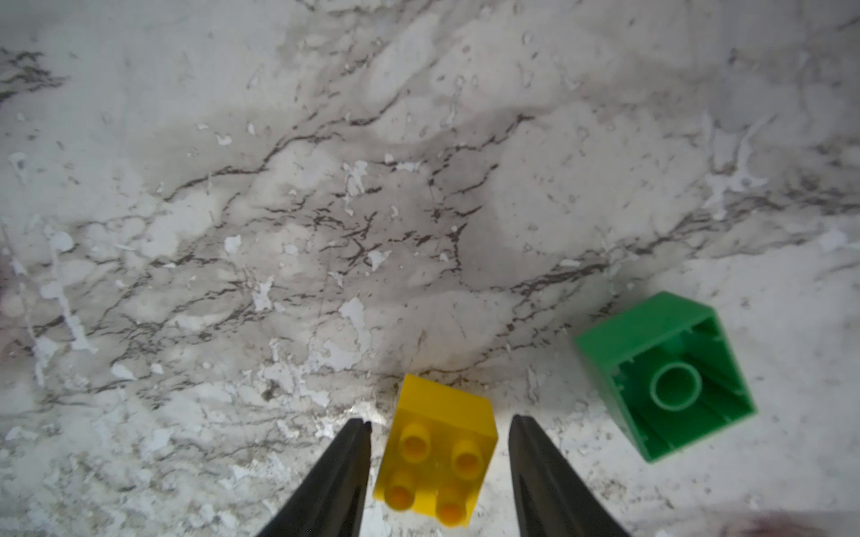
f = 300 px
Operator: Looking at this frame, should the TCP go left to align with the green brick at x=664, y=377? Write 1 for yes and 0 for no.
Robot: 0
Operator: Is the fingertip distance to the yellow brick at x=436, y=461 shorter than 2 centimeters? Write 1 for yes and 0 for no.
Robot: 1
